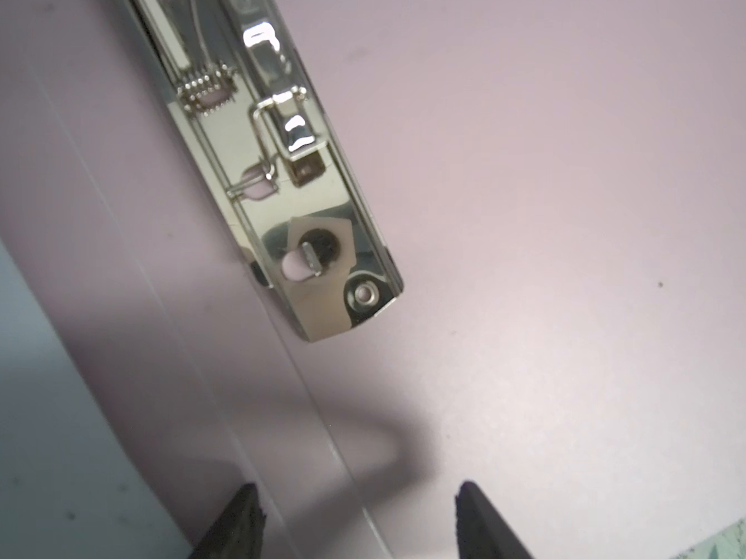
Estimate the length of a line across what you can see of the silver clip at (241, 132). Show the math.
True size: about 3.1 cm
Edges: (193, 156), (316, 96)
Apparent size = sqrt((316 - 193)^2 + (156 - 96)^2) = 137 px
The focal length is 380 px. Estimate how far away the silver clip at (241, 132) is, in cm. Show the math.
Distance = focal length * true size / apparent size = 380 * 3.1 / 137 = 8.6 cm
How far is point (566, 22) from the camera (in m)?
0.108
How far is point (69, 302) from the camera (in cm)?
8.2
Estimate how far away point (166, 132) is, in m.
0.086
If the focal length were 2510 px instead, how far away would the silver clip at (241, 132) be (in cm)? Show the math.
Distance = focal length * true size / apparent size = 2510 * 3.1 / 137 = 56.8 cm
